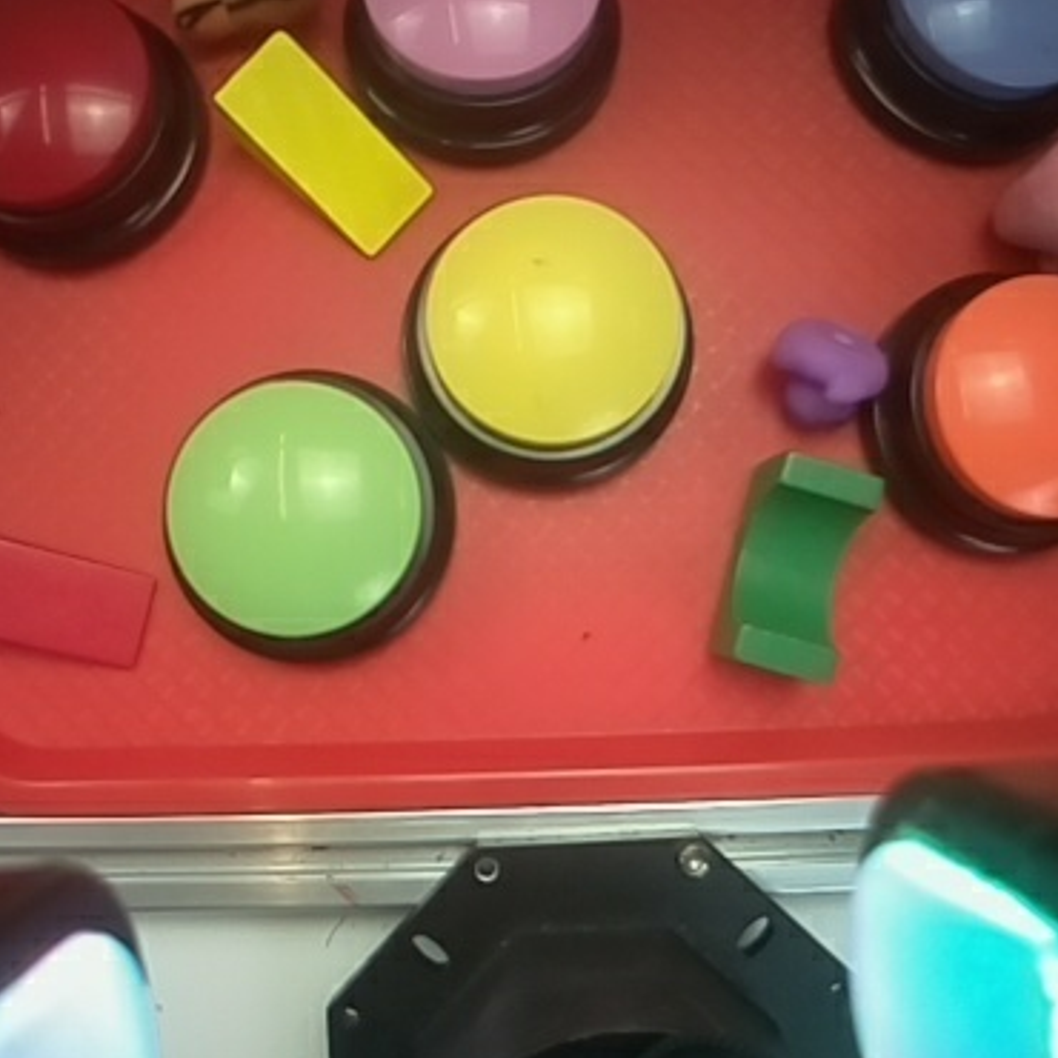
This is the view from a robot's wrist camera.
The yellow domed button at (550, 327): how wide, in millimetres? The yellow domed button at (550, 327) is approximately 77 mm in width.
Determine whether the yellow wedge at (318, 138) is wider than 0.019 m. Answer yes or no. Yes
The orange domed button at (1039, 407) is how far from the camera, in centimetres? The orange domed button at (1039, 407) lies at roughly 25.9 cm from the camera.
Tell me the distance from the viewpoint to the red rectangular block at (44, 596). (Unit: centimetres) The red rectangular block at (44, 596) sits 28.6 cm from the camera.
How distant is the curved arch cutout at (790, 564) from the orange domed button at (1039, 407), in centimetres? A straight line from the orange domed button at (1039, 407) to the curved arch cutout at (790, 564) would be 8.1 cm long.
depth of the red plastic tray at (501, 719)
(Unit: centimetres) In this image, the depth of the red plastic tray at (501, 719) is roughly 29.0 cm.
